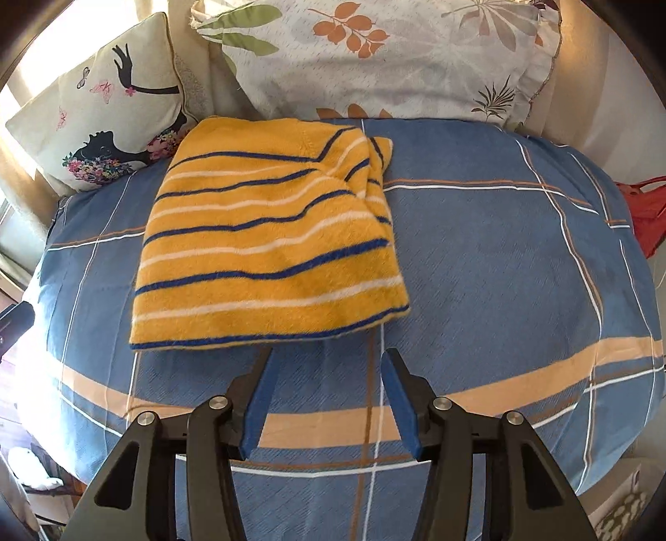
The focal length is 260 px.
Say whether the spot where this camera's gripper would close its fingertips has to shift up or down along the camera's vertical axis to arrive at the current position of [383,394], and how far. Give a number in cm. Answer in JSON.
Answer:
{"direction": "down", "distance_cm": 3.7}

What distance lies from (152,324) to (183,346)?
30 mm

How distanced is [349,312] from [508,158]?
30.3 centimetres

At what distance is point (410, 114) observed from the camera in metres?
0.291

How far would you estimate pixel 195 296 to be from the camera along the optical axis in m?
0.150

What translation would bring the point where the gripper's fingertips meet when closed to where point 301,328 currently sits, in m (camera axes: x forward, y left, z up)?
(0.016, 0.018, 0.012)

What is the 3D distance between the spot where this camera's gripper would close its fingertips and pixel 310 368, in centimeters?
4.9

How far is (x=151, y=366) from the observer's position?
0.177 metres

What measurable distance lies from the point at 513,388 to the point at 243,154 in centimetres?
29.8

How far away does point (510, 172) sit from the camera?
9.11 inches

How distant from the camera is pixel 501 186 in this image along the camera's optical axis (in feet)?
0.734

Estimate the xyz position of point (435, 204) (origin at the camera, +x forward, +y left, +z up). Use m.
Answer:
(0.221, -0.100, 0.078)

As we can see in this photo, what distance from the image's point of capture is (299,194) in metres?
0.173

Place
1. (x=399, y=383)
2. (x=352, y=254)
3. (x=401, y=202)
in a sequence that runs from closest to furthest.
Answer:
(x=399, y=383) < (x=352, y=254) < (x=401, y=202)

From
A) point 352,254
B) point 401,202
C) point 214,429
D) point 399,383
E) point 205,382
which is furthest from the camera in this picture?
point 401,202

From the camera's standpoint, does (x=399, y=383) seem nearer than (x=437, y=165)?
Yes

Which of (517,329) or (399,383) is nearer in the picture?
(399,383)

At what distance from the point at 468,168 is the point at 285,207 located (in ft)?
0.712

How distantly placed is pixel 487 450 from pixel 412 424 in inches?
1.13

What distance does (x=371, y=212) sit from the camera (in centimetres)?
14.3

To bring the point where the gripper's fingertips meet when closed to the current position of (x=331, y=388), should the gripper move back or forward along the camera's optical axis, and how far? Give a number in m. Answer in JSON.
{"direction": "forward", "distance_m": 0.035}

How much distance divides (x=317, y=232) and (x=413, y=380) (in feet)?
0.319

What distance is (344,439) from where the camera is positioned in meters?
0.148

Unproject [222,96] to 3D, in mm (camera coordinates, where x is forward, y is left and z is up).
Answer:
(305, 178, 312)

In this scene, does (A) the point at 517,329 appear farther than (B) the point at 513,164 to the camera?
No

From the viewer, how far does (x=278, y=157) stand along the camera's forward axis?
8.07 inches

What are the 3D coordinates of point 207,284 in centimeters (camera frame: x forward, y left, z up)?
(15.2, 8.0, 0.1)
